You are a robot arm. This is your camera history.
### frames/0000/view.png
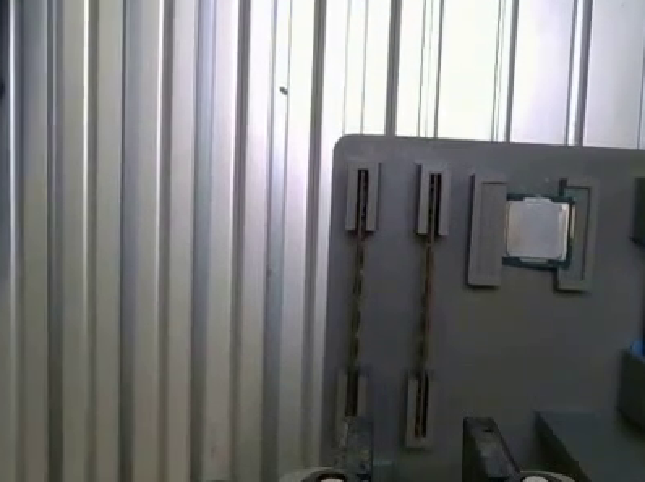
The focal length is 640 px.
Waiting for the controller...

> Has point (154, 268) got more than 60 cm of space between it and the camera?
no
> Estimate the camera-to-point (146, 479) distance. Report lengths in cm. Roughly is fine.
36
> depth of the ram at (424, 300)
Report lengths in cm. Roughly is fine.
33
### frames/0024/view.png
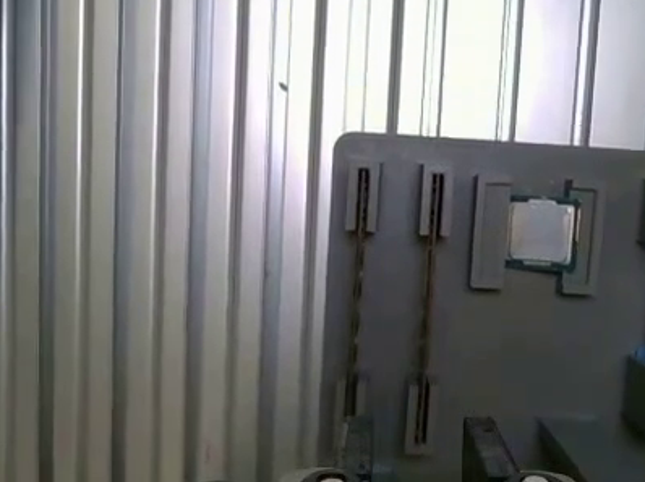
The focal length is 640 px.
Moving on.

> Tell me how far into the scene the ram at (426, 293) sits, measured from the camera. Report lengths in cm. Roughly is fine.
32
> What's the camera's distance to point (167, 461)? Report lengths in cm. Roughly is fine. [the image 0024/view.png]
35
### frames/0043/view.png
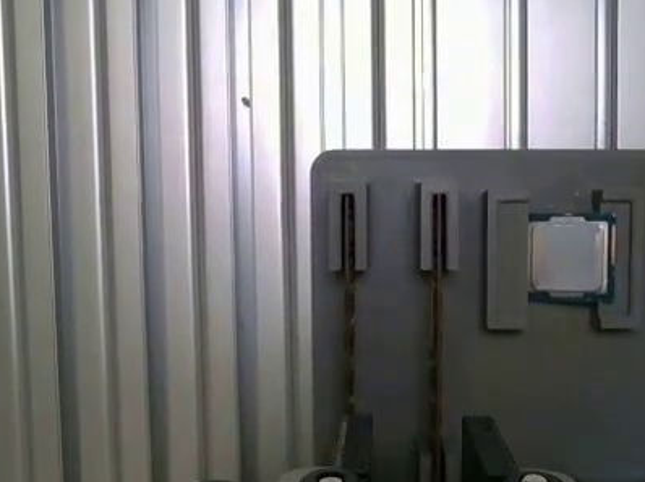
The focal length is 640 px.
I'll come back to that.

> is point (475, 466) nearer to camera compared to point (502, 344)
yes
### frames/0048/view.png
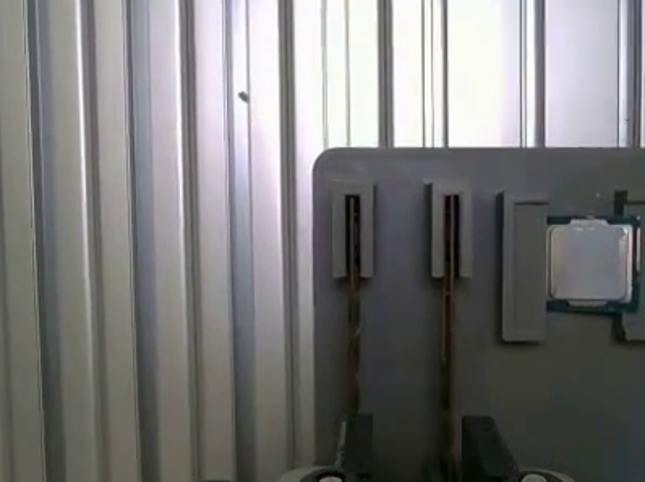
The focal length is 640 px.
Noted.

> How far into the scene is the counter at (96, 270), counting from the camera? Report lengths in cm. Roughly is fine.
27
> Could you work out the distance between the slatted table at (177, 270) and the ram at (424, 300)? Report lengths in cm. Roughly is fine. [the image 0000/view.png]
13
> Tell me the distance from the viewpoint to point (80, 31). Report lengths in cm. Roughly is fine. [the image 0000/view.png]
35
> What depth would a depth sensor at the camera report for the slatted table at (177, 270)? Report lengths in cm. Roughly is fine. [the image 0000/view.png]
35
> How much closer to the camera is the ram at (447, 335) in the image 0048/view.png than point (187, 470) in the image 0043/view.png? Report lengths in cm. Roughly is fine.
4
